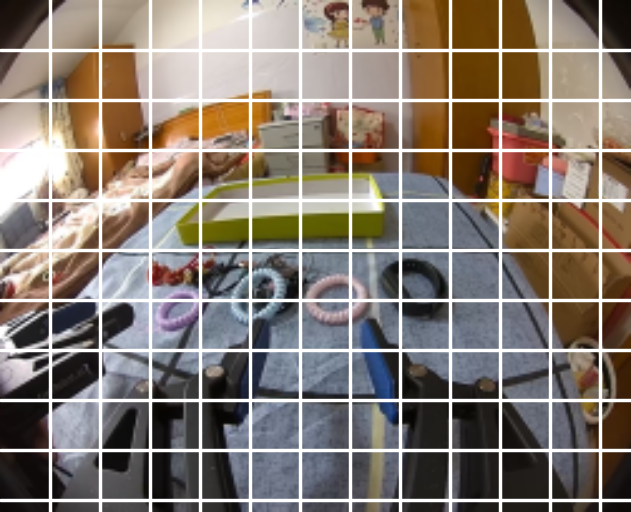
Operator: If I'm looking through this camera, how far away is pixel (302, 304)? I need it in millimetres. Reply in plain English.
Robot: The depth of pixel (302, 304) is 207 mm.
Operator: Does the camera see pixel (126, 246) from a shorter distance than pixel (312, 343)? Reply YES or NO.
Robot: NO
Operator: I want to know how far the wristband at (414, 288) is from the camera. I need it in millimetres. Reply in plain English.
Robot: Judging by eye, the wristband at (414, 288) is 209 mm from the camera.
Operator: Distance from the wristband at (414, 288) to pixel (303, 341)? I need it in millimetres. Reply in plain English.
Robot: distance from pixel (303, 341) to the wristband at (414, 288) is roughly 112 mm
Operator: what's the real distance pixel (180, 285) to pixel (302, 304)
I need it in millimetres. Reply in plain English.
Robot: The actual distance between pixel (180, 285) and pixel (302, 304) is close to 145 mm.
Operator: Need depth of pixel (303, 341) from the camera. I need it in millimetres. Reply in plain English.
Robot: From the lens, pixel (303, 341) is about 176 mm away.
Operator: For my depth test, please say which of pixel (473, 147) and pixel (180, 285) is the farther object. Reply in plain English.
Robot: Between pixel (180, 285) and pixel (473, 147), the one that lies farther from the camera is pixel (473, 147).
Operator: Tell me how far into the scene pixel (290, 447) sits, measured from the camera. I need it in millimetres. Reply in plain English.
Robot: Pixel (290, 447) appears at a camera distance of 110 mm.
